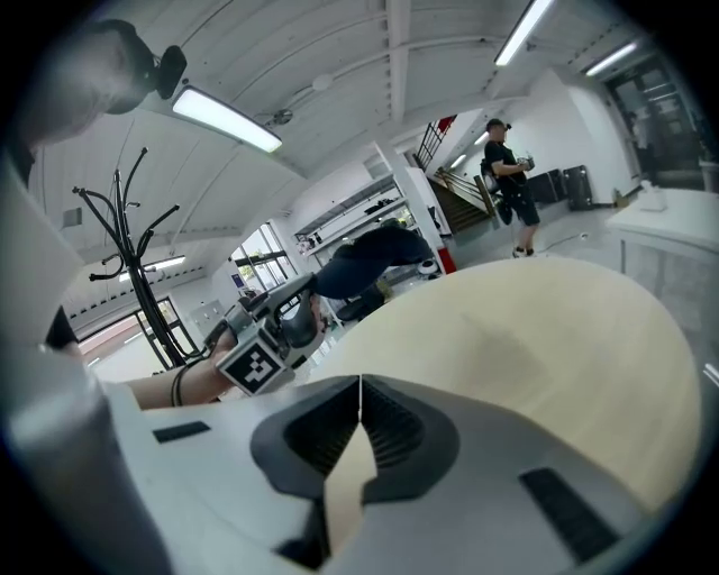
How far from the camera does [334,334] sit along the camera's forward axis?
293.4cm

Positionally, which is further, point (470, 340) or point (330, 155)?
point (330, 155)

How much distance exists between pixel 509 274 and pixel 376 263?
0.557 meters

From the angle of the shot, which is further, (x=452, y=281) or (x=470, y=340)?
(x=452, y=281)

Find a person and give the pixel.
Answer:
(511,185)

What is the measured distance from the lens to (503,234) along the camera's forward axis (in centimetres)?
284.6

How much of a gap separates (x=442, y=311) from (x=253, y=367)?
539 mm

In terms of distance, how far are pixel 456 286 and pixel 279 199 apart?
3522 mm

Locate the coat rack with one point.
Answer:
[136,267]

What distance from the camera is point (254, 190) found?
2344 mm

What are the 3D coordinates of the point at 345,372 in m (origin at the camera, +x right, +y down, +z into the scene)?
(-0.048, 0.245, 0.487)

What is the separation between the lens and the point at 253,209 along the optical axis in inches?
113.50

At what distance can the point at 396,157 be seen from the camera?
2307 mm

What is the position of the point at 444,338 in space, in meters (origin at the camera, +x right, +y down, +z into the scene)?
(0.218, 0.122, 0.411)

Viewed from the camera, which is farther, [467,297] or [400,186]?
[400,186]

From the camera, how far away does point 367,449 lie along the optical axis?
0.763ft

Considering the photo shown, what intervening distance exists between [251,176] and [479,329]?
3122mm

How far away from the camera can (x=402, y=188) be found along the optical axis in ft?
7.921

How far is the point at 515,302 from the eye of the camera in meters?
0.363
